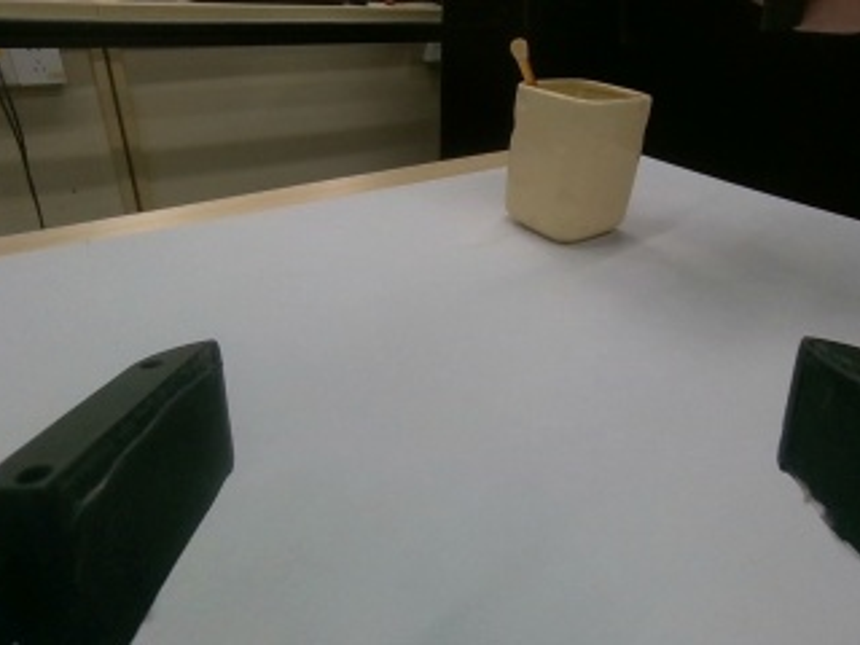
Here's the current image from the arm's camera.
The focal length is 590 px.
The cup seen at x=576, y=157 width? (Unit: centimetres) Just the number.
10

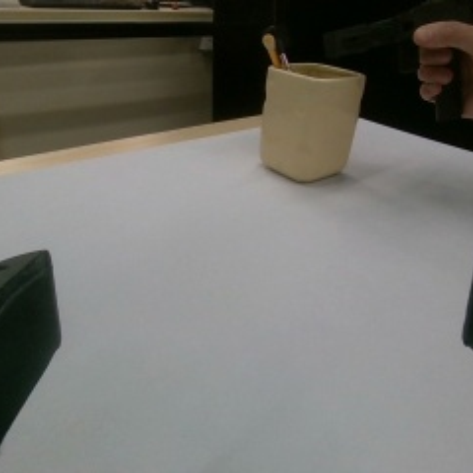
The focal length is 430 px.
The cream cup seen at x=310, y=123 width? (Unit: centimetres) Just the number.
10

